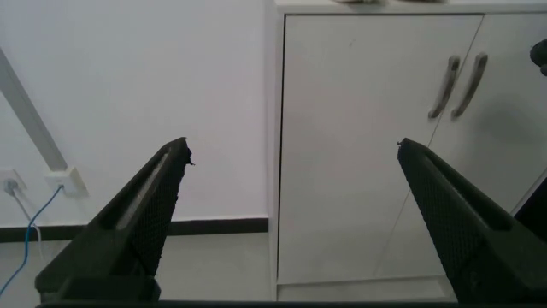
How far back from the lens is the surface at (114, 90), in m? 0.552m.
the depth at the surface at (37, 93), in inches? 21.4in.
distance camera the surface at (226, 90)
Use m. 0.570m.
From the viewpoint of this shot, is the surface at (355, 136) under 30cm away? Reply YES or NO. NO.
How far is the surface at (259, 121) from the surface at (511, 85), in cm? 42.5cm.
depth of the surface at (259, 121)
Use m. 0.612m.
